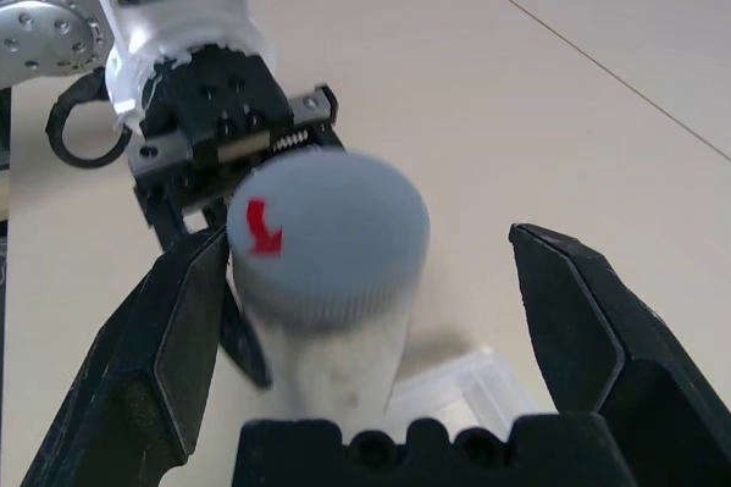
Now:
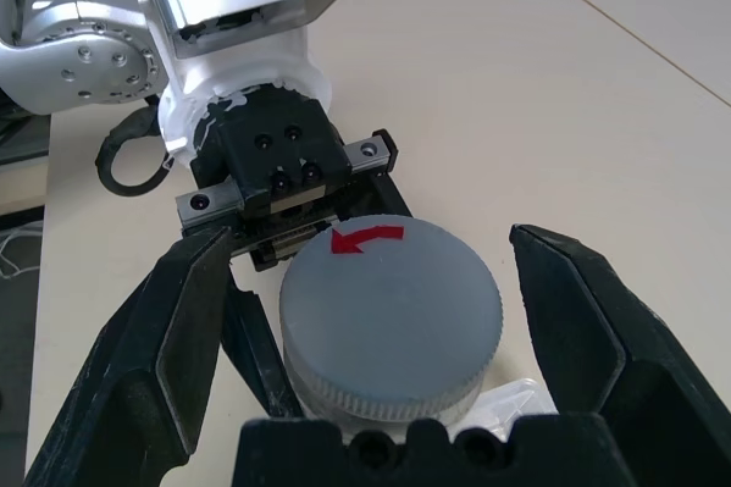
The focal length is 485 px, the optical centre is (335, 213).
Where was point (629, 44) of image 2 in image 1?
[565, 49]
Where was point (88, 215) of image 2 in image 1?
[48, 209]
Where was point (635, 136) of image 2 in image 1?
[573, 129]
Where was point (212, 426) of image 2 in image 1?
hidden
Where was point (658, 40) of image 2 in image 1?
[591, 46]
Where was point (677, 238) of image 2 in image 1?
[612, 217]
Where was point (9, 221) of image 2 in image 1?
out of view
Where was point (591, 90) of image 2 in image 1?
[533, 89]
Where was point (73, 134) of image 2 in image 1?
[31, 134]
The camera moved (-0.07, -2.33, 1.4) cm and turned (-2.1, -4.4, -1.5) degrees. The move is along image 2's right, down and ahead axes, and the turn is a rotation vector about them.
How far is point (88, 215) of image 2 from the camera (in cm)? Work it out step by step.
Same point in image 1: (48, 209)
Lens distortion: small
Without the rotation = (48, 209) rotated by (2.1, 4.4, 1.5) degrees = (96, 185)
Parallax in y = 185 - 215 = -30 px
Pixels from centre = 185 - 213 = -28 px
Depth = (focal length · move down - pixels from centre · move ahead) / parallax = (485 · (-2.33) - (-28) · 1.4) / (-30) = (-1130.05 - (-39.2)) / (-30) = -1090.85 / (-30) = 36.4 cm
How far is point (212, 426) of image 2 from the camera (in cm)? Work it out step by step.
Same point in image 1: hidden, so can't triangulate
Depth by eye ≈ 26.5 cm
